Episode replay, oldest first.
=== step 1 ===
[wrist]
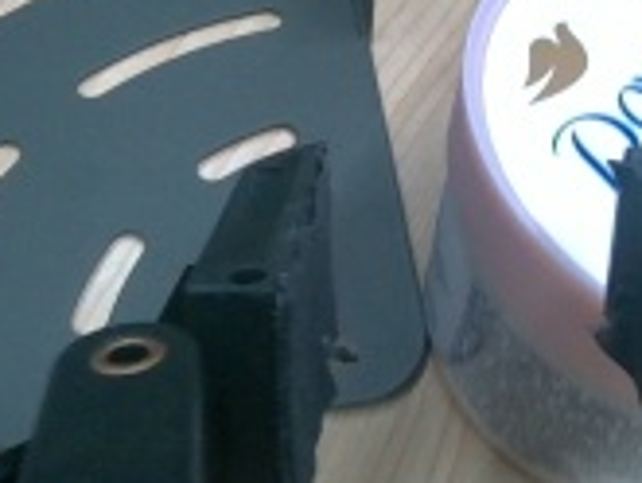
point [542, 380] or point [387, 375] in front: point [542, 380]
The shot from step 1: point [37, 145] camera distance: 208 mm
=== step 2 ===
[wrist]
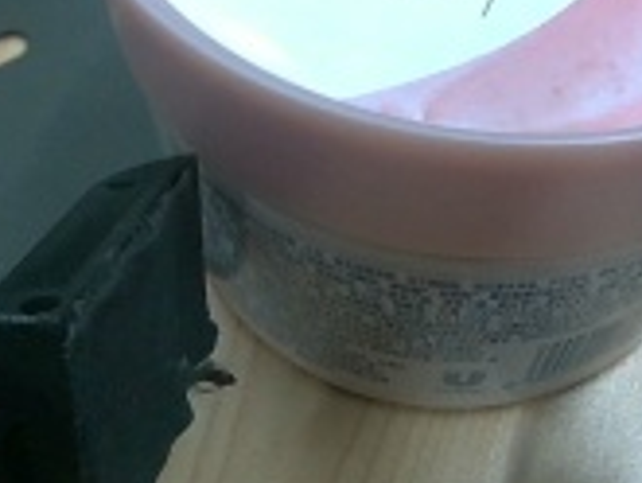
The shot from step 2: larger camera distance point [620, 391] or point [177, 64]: point [620, 391]
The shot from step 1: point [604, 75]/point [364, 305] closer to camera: point [604, 75]
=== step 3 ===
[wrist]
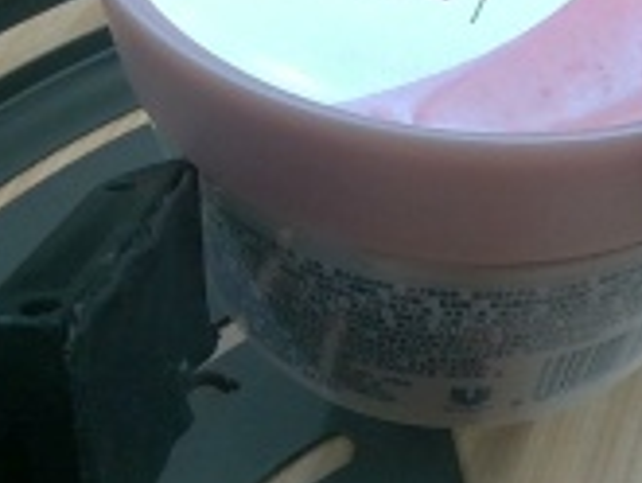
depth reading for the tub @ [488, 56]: 72 mm
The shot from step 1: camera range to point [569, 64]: 132 mm
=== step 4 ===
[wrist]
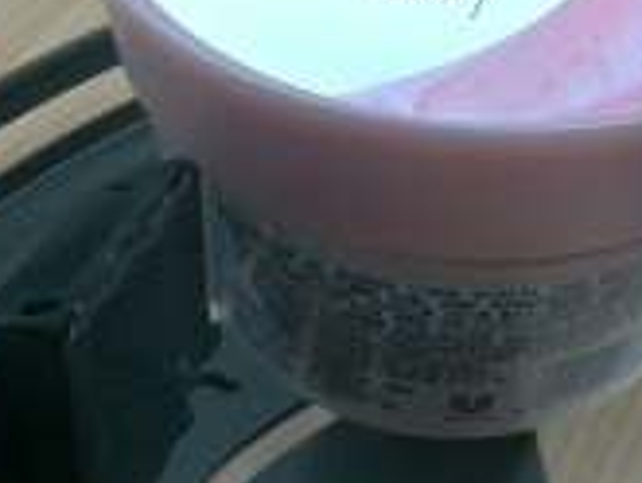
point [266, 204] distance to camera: 86 mm
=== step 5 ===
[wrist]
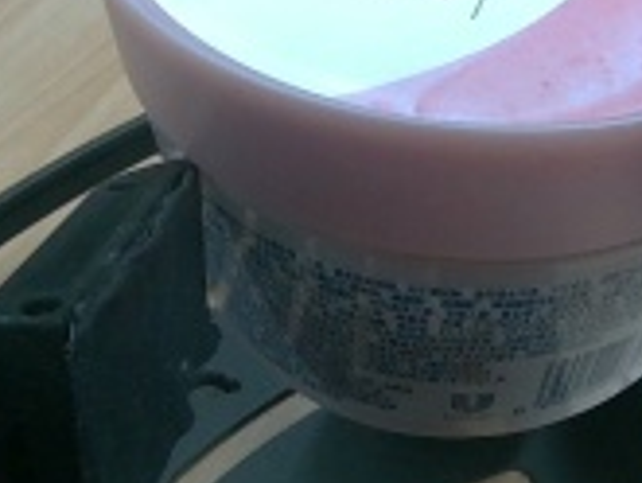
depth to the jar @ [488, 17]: 74 mm
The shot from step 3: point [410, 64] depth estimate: 72 mm
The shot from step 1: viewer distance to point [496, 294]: 132 mm
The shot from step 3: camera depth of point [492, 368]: 98 mm
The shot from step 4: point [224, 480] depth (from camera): 197 mm
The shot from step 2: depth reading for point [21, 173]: 156 mm
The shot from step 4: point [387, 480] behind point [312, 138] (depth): 117 mm
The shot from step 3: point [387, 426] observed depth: 196 mm
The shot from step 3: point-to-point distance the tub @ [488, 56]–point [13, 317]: 45 mm
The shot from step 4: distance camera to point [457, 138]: 68 mm
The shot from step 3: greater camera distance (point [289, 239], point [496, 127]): point [289, 239]
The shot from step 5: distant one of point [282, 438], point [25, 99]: point [25, 99]
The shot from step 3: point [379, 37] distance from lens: 74 mm
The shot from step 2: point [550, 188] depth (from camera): 69 mm
